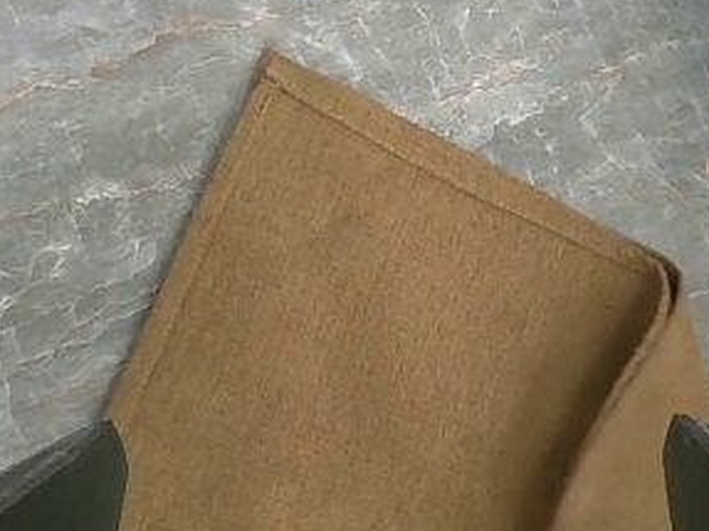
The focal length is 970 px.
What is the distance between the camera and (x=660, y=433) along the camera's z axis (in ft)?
1.45

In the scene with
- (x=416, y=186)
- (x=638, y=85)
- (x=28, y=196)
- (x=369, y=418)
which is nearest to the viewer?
(x=28, y=196)

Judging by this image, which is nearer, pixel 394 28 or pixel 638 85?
pixel 394 28

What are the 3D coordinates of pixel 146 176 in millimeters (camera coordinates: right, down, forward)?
(-81, -35, 388)

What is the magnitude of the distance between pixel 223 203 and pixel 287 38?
0.262ft

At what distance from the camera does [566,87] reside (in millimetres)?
469

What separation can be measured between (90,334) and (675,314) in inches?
10.57

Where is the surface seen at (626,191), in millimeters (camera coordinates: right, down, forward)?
(134, -36, 472)

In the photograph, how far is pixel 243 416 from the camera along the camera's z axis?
38.4 centimetres

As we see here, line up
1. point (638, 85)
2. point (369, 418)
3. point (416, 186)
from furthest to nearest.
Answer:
point (638, 85), point (416, 186), point (369, 418)

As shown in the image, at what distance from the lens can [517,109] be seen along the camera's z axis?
0.46 m

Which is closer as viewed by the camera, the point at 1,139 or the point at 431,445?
the point at 1,139

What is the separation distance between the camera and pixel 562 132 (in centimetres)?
46.4

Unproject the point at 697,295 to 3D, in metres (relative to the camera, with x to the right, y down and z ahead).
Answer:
(0.172, 0.015, 0.477)

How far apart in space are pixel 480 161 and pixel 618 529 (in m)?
0.18

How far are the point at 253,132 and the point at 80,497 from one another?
0.946 feet

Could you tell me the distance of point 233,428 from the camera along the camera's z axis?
0.38 m

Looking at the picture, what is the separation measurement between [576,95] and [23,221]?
0.858 ft

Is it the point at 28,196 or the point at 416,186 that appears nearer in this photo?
the point at 28,196

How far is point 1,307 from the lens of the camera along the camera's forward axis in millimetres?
360

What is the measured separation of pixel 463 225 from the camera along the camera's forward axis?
43.3 centimetres

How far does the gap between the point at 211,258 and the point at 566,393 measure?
0.17 meters

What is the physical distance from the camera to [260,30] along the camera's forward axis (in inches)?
16.39
